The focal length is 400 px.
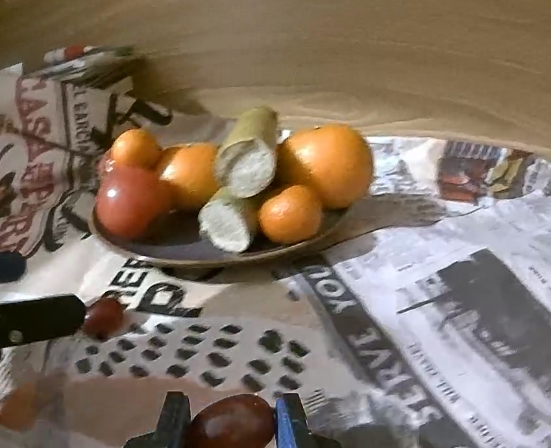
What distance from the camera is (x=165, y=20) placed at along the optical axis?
386 millimetres

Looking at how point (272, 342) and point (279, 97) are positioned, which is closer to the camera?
point (272, 342)

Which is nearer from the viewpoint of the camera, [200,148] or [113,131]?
[200,148]

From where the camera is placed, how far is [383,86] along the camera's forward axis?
14.57 inches

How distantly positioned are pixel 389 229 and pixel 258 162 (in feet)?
0.36

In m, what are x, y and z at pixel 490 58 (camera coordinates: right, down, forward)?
(0.204, -0.166, 0.321)

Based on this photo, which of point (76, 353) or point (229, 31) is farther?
point (229, 31)

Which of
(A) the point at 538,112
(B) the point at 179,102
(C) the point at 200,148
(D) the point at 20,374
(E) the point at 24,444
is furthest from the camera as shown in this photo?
(B) the point at 179,102

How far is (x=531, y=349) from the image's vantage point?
0.18 metres

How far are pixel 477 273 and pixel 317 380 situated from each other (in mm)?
135

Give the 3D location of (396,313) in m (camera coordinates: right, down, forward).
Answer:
(0.066, 0.046, 0.208)

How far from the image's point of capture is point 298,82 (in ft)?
1.29

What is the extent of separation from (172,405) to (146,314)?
120 mm

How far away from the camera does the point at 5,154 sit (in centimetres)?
35.6

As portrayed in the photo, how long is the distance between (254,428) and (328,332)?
9.4cm

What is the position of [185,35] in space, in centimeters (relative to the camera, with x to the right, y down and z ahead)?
(-8.7, -20.6, 39.2)

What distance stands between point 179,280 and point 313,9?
0.28 metres

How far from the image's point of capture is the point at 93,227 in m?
0.26

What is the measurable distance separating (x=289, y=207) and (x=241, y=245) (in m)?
0.04

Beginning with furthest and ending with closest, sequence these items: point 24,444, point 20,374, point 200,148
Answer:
1. point 200,148
2. point 20,374
3. point 24,444

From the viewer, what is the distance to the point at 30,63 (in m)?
0.44

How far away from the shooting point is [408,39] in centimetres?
33.9

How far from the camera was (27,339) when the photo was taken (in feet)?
0.41
